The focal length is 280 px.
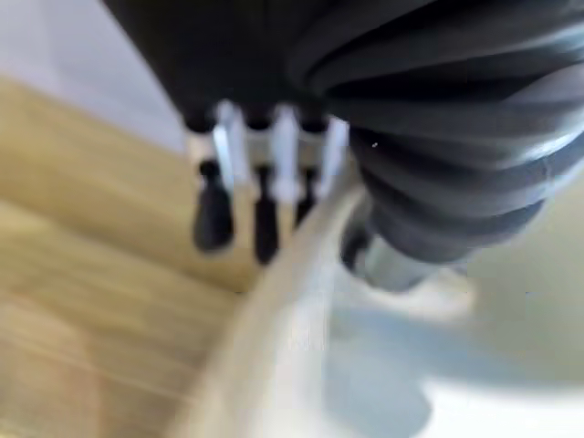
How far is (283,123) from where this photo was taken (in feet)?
0.544

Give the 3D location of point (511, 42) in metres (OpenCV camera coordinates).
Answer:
(0.034, -0.031, 0.045)

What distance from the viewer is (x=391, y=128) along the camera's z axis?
6.2 centimetres

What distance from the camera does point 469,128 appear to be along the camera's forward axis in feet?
0.175

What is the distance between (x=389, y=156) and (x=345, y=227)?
3.1cm

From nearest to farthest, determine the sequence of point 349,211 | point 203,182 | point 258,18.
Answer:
point 258,18
point 349,211
point 203,182

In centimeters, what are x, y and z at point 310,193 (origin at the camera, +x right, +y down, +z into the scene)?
(0.6, -1.9, 13.1)

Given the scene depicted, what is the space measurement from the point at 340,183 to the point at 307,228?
19 mm

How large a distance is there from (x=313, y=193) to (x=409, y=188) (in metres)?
0.068

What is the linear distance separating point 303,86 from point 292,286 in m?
0.057

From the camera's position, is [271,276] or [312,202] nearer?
[271,276]

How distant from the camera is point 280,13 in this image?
0.202 ft

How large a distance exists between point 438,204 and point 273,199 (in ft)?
0.266

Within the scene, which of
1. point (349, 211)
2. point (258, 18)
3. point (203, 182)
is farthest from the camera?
point (203, 182)

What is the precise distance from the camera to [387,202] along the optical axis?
0.244 feet

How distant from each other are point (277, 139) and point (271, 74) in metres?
0.049

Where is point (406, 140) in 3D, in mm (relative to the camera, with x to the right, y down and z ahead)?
(24, -21, 65)

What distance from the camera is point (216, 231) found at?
13.5cm

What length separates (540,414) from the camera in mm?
138

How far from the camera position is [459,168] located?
0.199 feet

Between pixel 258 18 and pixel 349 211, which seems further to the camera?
pixel 349 211

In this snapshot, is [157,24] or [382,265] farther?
[382,265]

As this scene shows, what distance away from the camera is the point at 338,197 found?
9.5 centimetres
